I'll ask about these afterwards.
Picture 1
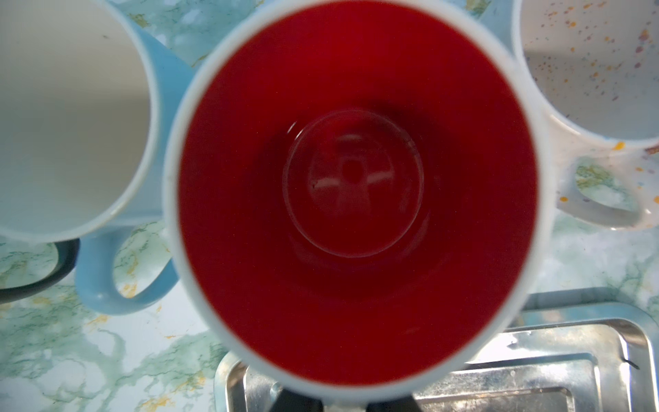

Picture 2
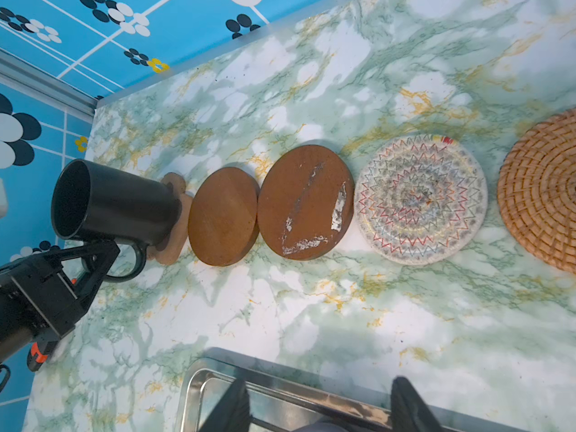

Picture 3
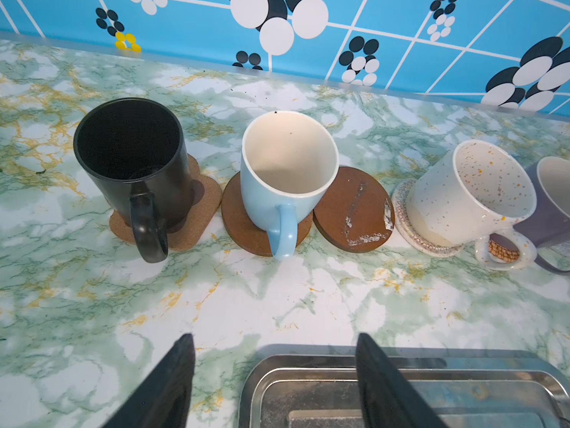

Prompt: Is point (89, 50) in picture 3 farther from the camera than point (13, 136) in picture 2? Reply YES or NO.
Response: NO.

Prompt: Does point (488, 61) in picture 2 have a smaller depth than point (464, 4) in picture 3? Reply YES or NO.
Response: YES.

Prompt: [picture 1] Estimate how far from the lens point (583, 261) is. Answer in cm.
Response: 18.6

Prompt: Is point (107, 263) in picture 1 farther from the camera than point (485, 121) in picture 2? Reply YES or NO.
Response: NO.

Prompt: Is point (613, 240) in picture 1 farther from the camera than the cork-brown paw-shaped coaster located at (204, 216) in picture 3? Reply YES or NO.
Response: NO.

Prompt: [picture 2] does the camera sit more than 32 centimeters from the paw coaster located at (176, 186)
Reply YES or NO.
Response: YES.

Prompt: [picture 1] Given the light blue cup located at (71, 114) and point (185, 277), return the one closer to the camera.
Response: point (185, 277)

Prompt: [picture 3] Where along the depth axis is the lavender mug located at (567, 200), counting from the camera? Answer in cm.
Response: 33.5

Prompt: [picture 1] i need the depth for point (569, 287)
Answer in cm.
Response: 18.6

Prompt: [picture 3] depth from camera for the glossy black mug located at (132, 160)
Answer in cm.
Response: 25.6

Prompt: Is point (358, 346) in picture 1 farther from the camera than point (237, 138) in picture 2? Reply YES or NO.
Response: NO.

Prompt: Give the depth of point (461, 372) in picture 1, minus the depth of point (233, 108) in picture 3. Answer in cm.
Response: -18.2

